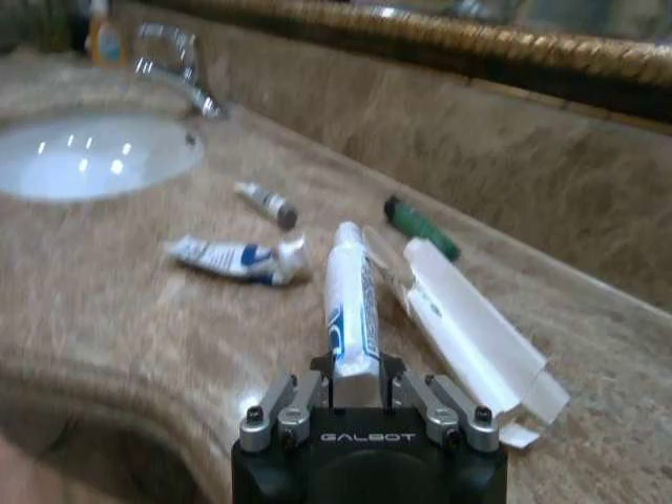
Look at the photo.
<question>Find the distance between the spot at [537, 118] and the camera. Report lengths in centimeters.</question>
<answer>37.5 centimeters</answer>
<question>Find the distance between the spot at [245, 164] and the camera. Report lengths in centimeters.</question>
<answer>55.4 centimeters</answer>
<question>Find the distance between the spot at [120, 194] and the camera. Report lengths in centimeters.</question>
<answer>45.6 centimeters</answer>
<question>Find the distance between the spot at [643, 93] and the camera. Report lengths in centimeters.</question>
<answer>31.0 centimeters</answer>
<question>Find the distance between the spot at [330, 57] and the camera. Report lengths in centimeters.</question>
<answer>55.6 centimeters</answer>
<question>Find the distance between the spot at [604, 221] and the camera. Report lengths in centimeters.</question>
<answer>35.6 centimeters</answer>
